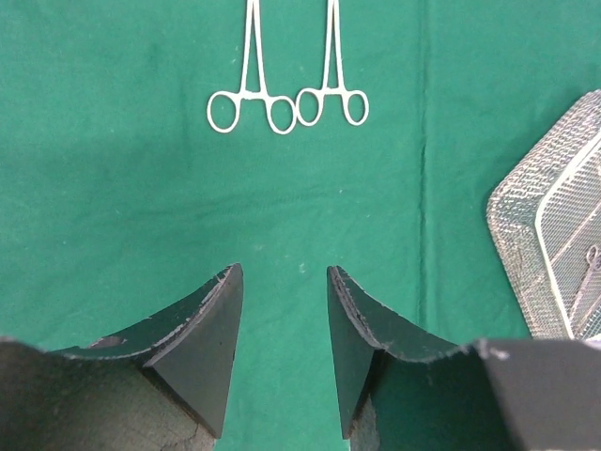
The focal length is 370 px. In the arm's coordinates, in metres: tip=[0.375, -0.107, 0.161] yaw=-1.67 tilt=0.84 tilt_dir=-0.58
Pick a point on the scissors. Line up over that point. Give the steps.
Scissors: at (254, 14)
Where the gripper would land: (205, 223)
Offset right in the picture ≈ 0.038 m
Offset up in the picture ≈ 0.151 m
Picture right, in the arm's axes = (cos(yaw), sin(yaw)) = (cos(-1.67), sin(-1.67)) = (-0.099, -0.995)
Picture up, in the arm's axes = (-sin(yaw), cos(yaw)) = (0.995, -0.099)
Move = offset right × picture right + offset up × picture up = 0.038 × (-0.099, -0.995) + 0.151 × (0.995, -0.099) = (0.146, -0.053) m
Goal = tip + move = (0.375, -0.107) + (0.146, -0.053) = (0.521, -0.160) m
Distance to move = √(0.146² + (-0.053)²) = 0.155 m
Lined up before the move (within 0.02 m)? 0.155 ≥ 0.02, so no
